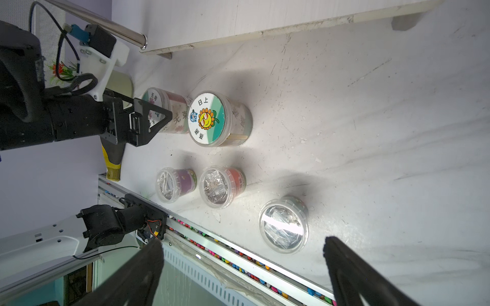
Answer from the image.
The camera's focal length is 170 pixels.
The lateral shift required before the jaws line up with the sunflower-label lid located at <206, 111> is 5.7 centimetres to the left.
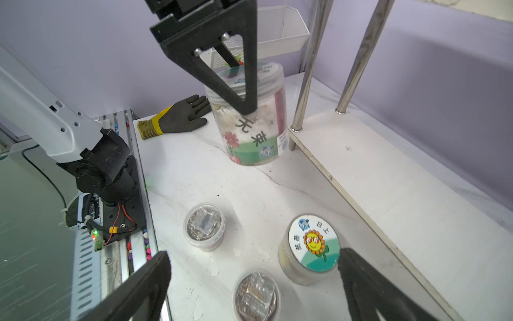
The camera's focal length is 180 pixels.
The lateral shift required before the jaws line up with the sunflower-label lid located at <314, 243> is 8.9 centimetres to the right.
